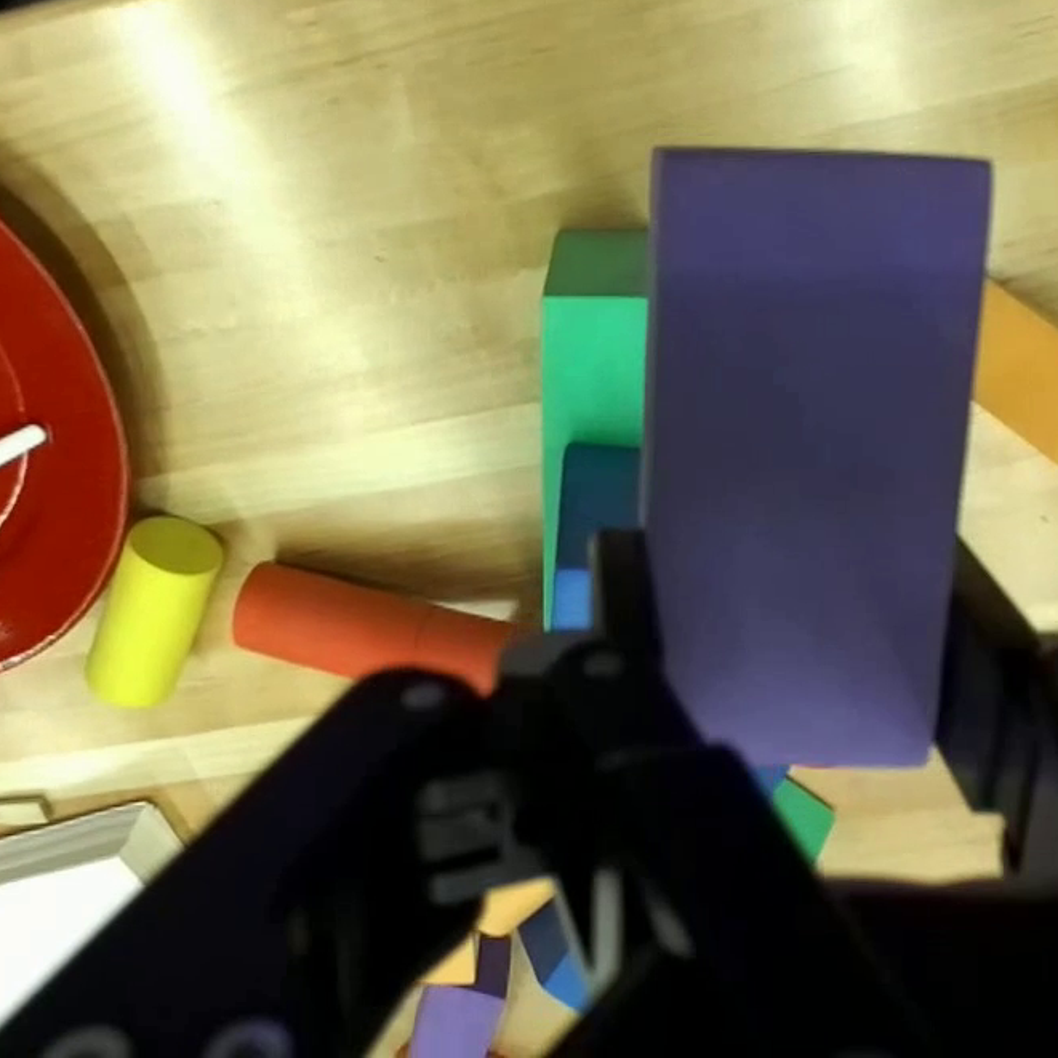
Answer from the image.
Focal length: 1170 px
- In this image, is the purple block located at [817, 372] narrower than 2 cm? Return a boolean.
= false
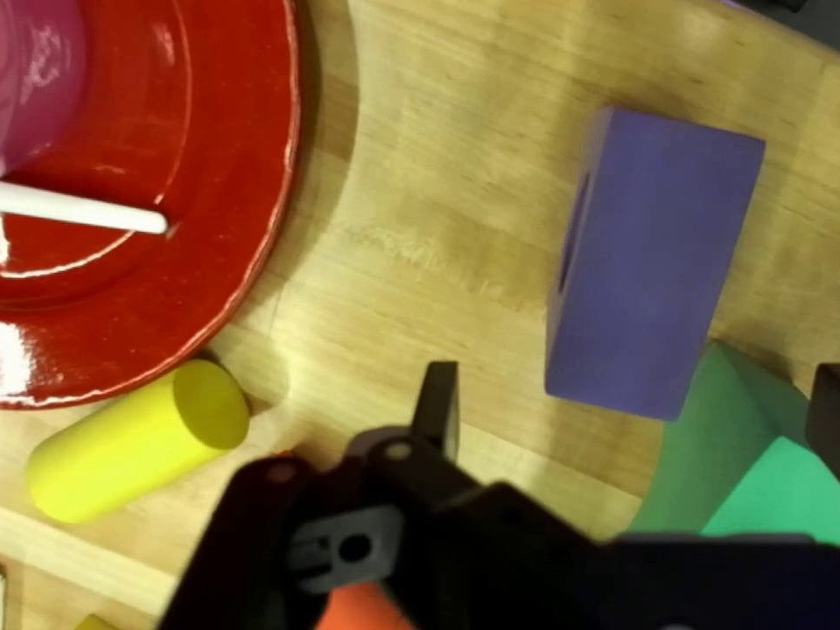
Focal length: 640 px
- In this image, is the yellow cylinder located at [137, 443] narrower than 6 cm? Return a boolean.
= true
